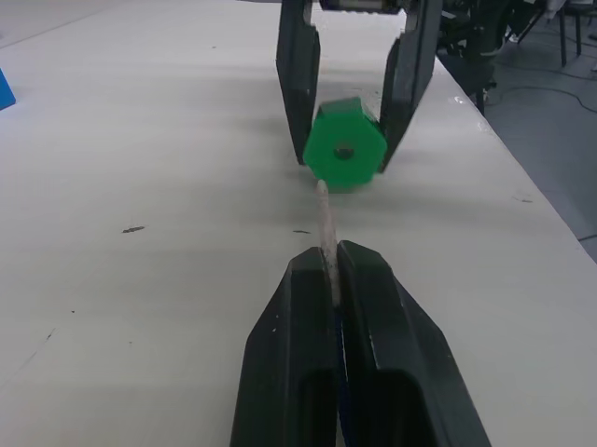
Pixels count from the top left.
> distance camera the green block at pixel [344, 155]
137mm
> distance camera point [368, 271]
77mm
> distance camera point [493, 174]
170mm
